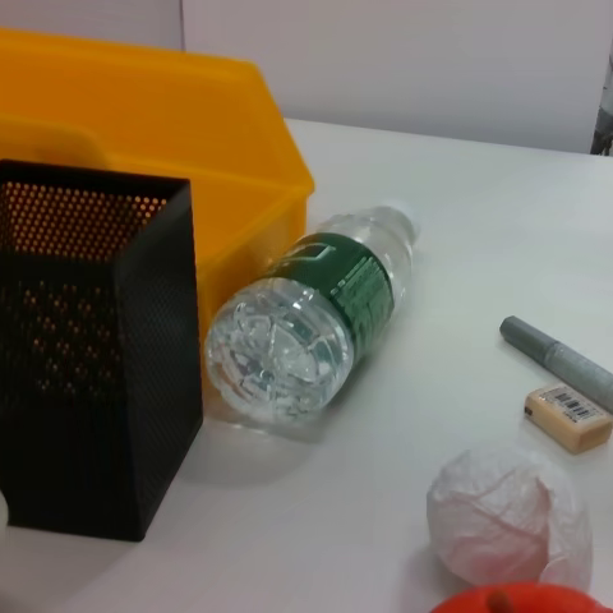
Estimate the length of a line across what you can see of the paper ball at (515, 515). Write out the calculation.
True size ≈ 5.1 cm
Edges: (427, 511), (588, 520)
Size in pixels = sqrt((588 - 427)^2 + (520 - 511)^2) = 161 px
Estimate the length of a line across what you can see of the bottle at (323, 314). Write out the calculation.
True size ≈ 6.0 cm
Edges: (267, 273), (371, 349)
Size in pixels = sqrt((371 - 267)^2 + (349 - 273)^2) = 129 px
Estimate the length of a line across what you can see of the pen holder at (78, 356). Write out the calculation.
True size ≈ 13.0 cm
Edges: (92, 170), (92, 537)
Size in pixels = 537 - 170 = 367 px
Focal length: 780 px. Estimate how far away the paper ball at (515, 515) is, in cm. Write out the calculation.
Depth = focal length * true size / size in pixels = 780 * 5.1 / 161 = 24.7 cm
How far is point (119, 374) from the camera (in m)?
0.242
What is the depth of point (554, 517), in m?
0.243
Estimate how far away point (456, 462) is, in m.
0.263
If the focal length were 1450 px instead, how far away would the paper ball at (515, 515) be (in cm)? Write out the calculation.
Depth = focal length * true size / size in pixels = 1450 * 5.1 / 161 = 45.9 cm
